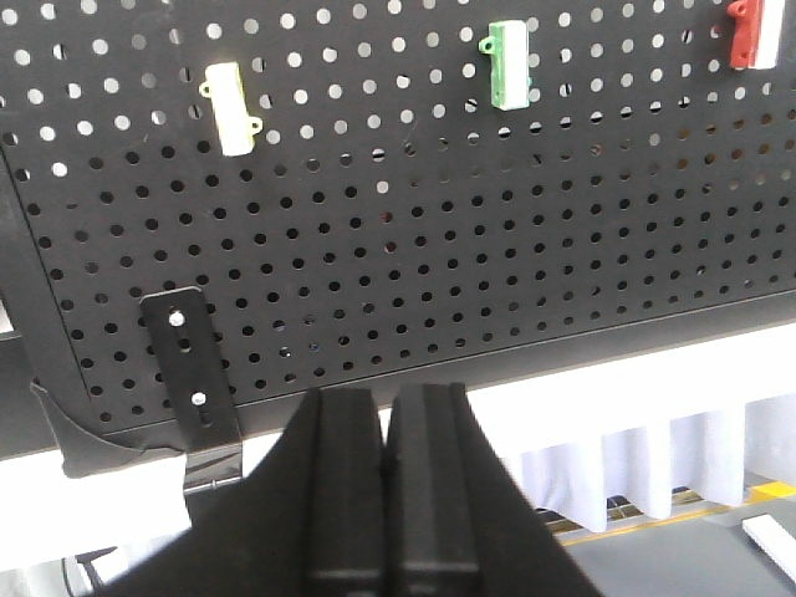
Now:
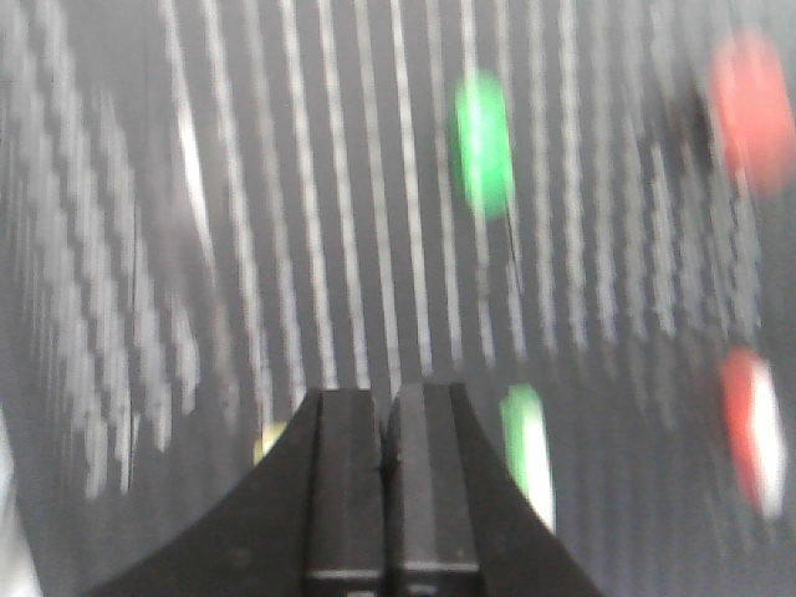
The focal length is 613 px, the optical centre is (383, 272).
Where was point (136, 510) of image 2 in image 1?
[65, 88]
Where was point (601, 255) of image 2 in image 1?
out of view
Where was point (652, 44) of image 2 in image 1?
out of view
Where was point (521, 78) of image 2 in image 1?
out of view
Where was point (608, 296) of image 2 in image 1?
out of view
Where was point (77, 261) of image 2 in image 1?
out of view
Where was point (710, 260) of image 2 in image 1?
out of view
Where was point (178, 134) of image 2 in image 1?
out of view
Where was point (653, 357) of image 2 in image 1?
out of view
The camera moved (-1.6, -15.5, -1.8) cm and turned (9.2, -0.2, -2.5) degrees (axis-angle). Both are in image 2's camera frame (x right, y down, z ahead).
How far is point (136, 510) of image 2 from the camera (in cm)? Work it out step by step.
Match in image 1: (65, 88)
Lens distortion: small
Corrected for the turn = (65, 88) rotated by (-9.2, 0.2, 2.5) degrees = (85, 178)
Shift in y = 178 - 510 = -332 px
Pixels from centre = 178 - 272 = -94 px
Depth = (focal length * move down - pixels from centre * move ahead) / shift = (613 * (-15.5) - (-94) * (-1.8)) / (-332) = (-9501.5 - 169.2) / (-332) = -9670.7 / (-332) = 29.1 cm
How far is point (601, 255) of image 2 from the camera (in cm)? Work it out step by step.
Match in image 1: out of view, so can't triangulate
Estimated depth ~ 30.4 cm
